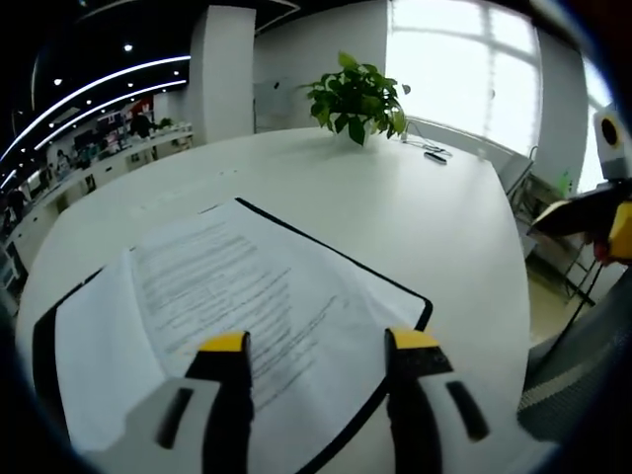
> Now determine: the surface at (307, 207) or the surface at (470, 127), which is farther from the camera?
the surface at (470, 127)
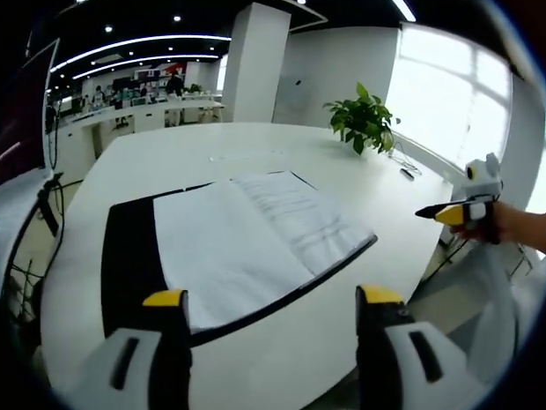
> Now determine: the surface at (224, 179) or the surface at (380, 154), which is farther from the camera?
the surface at (380, 154)
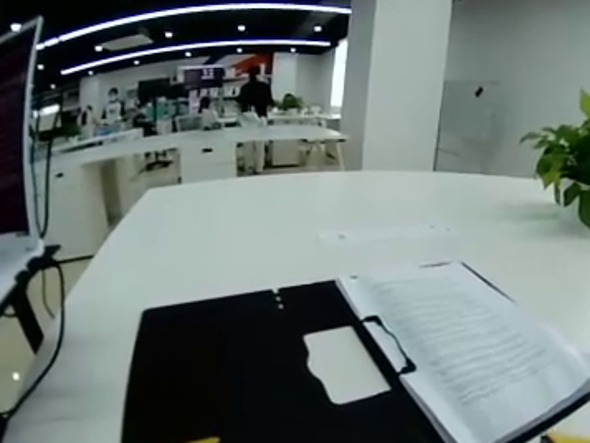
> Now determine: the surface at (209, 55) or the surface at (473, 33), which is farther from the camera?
the surface at (209, 55)
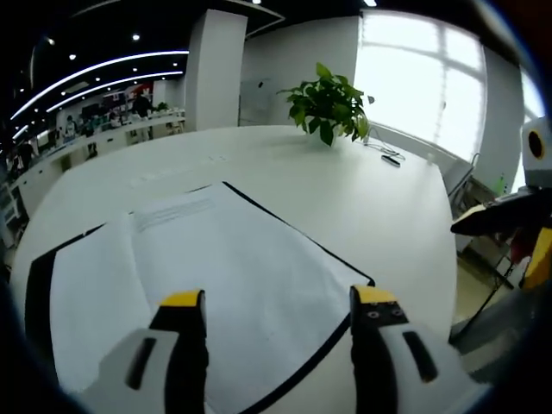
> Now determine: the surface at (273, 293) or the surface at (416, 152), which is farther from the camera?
the surface at (416, 152)
